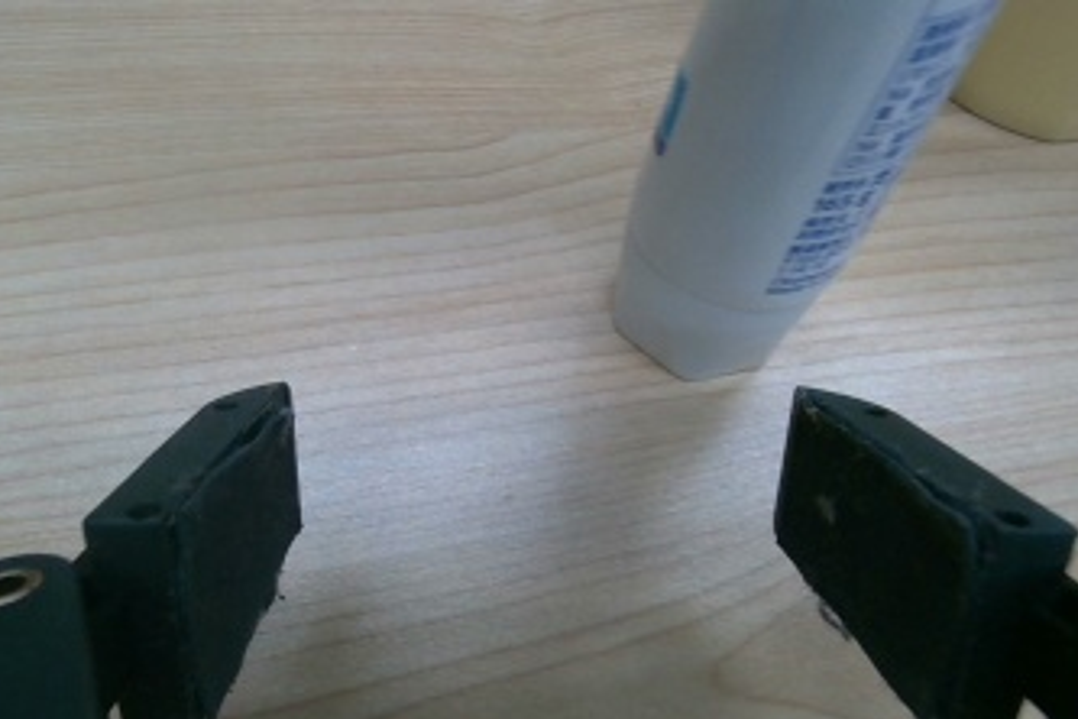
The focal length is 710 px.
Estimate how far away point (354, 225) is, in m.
0.16
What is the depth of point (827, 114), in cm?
8.8
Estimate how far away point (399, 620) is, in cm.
11.5
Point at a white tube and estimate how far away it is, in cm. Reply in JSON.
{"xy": [814, 85], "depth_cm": 8.6}
